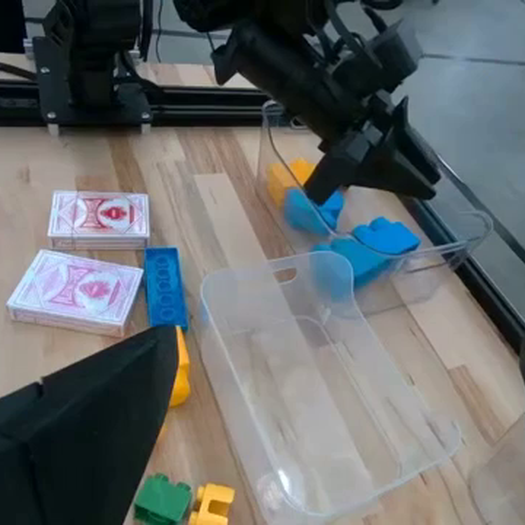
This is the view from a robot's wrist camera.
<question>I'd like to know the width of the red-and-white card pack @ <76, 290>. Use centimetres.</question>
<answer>9.3cm.</answer>
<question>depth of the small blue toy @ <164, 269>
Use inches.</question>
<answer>17.8in.</answer>
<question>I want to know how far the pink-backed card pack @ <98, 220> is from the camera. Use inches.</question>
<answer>18.5in.</answer>
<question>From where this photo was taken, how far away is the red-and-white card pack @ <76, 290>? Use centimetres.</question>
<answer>40.7cm.</answer>
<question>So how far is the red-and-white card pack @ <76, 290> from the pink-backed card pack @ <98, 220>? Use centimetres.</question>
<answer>9.1cm.</answer>
